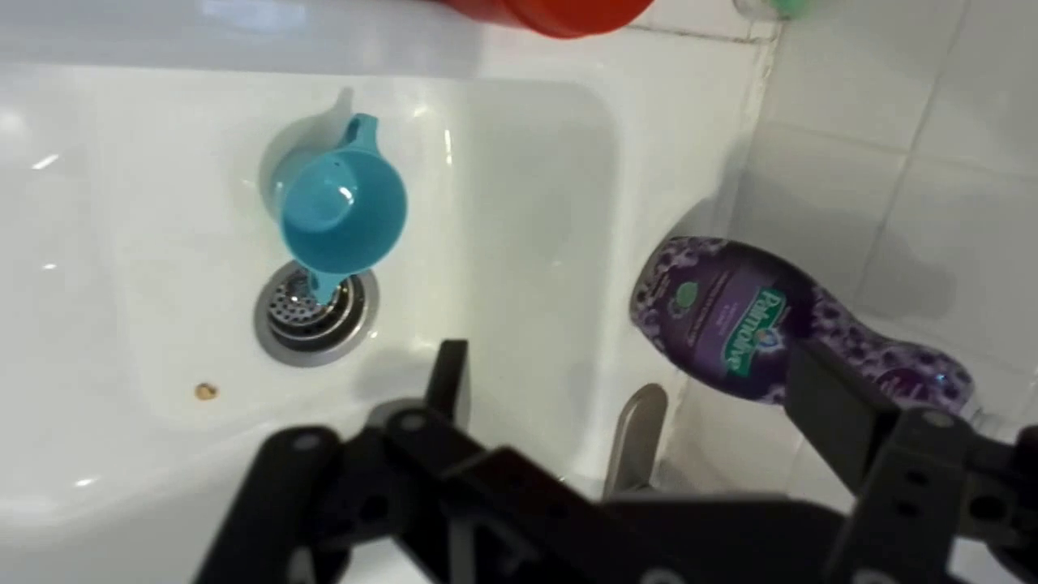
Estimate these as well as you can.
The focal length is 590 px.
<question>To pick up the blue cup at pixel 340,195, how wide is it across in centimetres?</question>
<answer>9.7</answer>
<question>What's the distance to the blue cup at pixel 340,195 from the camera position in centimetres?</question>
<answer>45.3</answer>
